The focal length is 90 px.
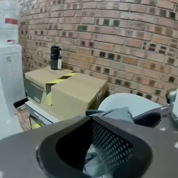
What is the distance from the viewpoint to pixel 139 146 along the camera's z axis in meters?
0.060

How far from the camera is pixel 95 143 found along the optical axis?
10.5cm

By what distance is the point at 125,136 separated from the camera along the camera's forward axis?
0.237 feet

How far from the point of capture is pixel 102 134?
9.3 cm
